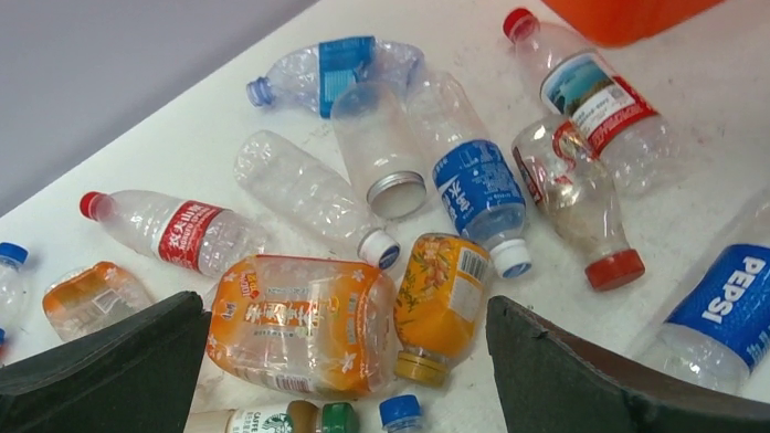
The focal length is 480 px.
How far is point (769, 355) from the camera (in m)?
0.337
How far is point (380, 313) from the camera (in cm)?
36.5
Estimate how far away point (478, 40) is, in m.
0.549
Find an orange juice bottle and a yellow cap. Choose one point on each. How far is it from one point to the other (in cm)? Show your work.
Orange juice bottle: at (439, 301), depth ≈ 36.0 cm
Yellow cap: at (415, 367), depth ≈ 35.7 cm
Difference in the image plane ≈ 5.2 cm
Depth difference = 36.0 - 35.7 = 0.3 cm
Distance = √(difference in the image plane² + depth difference²) = √(5.2² + 0.3²) = 5.2 cm
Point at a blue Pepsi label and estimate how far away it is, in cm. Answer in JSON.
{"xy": [757, 286], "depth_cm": 30.5}
